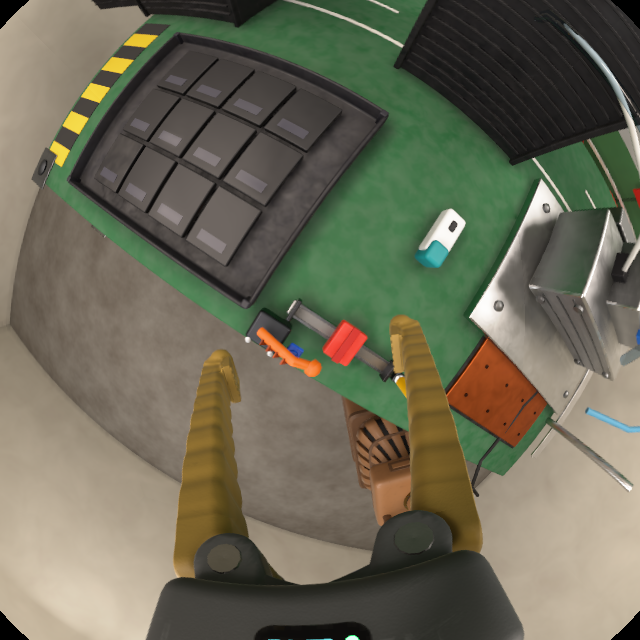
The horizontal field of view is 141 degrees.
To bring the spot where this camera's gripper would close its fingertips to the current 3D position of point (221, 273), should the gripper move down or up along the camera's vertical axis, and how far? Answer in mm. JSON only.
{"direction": "up", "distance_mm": 134}

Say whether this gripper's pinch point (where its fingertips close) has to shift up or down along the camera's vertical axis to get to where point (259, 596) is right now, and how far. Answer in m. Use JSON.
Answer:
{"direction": "down", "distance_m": 0.021}

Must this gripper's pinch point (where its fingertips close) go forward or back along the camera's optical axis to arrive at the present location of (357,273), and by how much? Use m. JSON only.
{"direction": "forward", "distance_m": 0.337}

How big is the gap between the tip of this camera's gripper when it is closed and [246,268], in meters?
0.38

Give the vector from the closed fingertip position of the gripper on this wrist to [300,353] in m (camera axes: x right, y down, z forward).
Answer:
(-0.032, 0.037, 0.288)

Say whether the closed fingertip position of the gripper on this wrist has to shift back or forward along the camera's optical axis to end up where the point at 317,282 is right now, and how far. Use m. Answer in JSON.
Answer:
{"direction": "forward", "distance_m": 0.337}

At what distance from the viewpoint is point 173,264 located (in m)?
0.54

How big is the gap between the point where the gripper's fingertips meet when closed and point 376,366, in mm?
401

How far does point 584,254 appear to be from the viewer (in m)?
0.39

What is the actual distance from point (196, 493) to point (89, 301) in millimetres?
1985

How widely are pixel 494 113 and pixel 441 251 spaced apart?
42.7 cm

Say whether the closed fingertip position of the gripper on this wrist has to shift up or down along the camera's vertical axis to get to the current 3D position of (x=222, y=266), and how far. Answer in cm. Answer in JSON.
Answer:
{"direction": "up", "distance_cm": 14.9}

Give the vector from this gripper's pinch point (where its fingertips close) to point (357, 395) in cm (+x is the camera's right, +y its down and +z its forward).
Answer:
(10.1, 16.0, 40.2)

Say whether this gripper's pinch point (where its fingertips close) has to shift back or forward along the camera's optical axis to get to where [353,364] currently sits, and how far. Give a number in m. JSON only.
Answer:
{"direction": "forward", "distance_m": 0.383}

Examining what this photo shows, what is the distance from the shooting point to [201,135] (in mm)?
454

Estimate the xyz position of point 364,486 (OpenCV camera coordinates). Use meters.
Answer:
(0.258, 0.966, 1.286)

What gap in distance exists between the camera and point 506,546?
3.732 feet

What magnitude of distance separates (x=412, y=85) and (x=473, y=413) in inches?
37.52

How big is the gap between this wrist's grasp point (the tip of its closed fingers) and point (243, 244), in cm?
39.5

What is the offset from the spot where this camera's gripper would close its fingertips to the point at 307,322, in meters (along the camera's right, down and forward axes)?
(-0.020, -0.025, 0.336)
